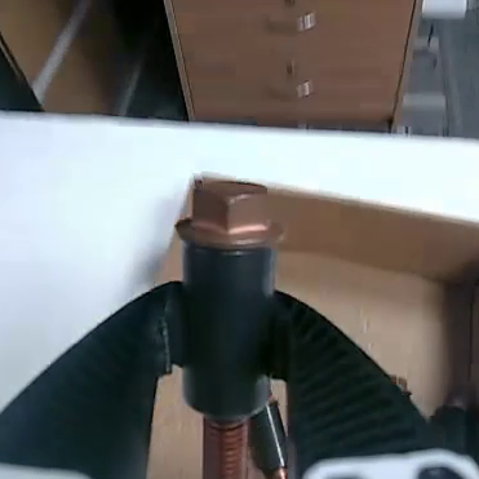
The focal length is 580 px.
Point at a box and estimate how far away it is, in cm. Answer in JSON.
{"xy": [421, 287], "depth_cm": 39.5}
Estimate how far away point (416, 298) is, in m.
0.39
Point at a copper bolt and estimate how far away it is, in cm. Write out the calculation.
Location: (226, 438)
Edges: (203, 473), (247, 474)
Apparent size = sqrt((247 - 203)^2 + (474 - 473)^2) = 44 px
Real size ≈ 1.1 cm
Distance = focal length * real size / apparent size = 580 * 1.1 / 44 = 14.5 cm
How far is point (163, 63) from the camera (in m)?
1.94
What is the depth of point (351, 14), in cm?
143.4
